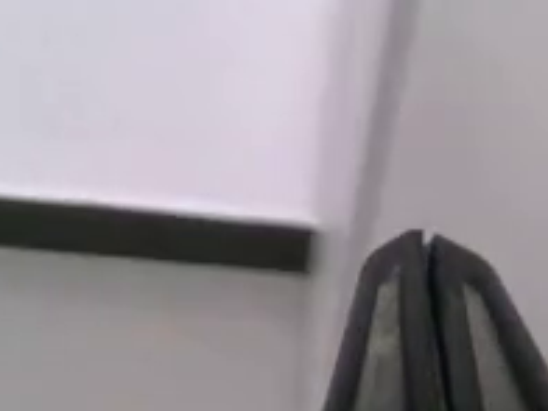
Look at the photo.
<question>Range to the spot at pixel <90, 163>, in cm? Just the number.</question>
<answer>91.5</answer>
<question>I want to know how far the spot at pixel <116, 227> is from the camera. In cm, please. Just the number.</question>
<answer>95.7</answer>
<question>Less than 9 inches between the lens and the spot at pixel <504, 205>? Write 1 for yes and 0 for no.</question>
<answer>0</answer>
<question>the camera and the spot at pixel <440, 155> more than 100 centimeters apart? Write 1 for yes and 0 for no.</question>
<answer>0</answer>
